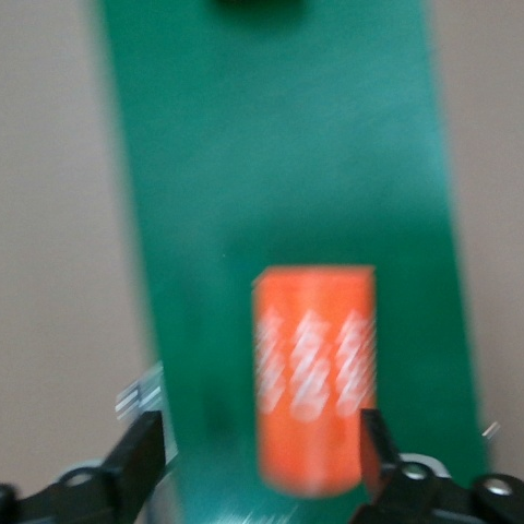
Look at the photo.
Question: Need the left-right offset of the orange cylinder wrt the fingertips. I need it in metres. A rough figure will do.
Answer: 0.02 m to the right.

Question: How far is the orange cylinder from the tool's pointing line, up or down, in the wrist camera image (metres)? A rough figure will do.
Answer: 0.05 m up.

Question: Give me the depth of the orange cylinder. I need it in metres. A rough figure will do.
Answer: Around 0.16 m.

